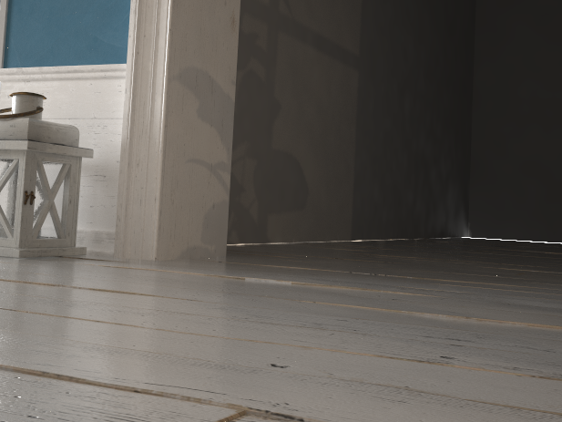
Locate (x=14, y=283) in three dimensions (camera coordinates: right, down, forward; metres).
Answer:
(-0.52, 0.14, 1.59)

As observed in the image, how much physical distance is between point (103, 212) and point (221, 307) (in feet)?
4.12

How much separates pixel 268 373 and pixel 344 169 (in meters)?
4.16

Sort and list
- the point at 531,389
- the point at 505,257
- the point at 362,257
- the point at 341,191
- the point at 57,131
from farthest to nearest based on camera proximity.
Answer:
1. the point at 341,191
2. the point at 505,257
3. the point at 362,257
4. the point at 57,131
5. the point at 531,389

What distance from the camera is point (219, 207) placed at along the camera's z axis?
8.96ft

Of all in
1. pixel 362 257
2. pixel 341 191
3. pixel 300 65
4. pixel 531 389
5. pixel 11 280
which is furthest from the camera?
pixel 341 191

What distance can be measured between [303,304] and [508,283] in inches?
35.5

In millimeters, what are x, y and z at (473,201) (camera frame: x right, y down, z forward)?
(1916, -92, 8016)

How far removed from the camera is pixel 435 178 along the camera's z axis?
686 centimetres

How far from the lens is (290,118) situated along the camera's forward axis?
4.21 metres

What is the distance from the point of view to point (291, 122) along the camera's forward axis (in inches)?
166

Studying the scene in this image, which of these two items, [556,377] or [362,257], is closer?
[556,377]

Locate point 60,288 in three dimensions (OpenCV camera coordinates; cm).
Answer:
(-42, 14, 154)

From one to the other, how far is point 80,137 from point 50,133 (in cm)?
24

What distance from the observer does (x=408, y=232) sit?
620cm

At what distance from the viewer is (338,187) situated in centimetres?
486

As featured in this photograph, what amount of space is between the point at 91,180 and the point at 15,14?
0.67m

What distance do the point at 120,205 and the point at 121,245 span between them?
12cm

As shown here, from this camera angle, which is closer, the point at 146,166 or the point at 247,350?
the point at 247,350

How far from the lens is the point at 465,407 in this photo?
2.37 ft

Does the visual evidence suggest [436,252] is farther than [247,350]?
Yes

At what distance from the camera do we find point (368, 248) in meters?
4.09

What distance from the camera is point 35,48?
8.77 ft
